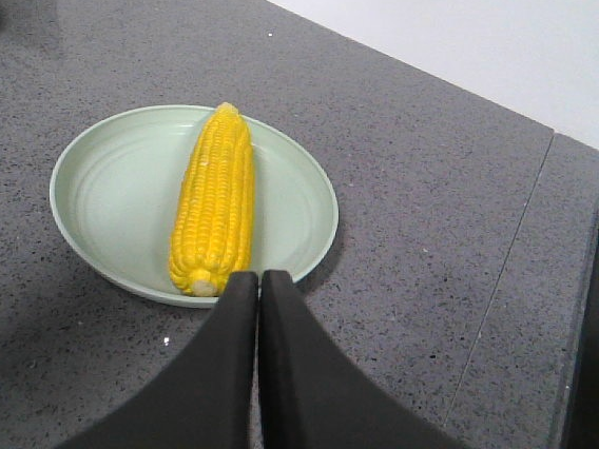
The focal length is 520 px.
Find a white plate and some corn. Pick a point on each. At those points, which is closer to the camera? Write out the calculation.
White plate: pixel (117, 175), depth ≈ 36.1 cm
Corn: pixel (211, 238), depth ≈ 30.3 cm
Depths: 30.3 < 36.1
Closer: corn
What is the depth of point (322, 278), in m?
0.334
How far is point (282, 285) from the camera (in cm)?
10.7
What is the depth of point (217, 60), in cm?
52.1
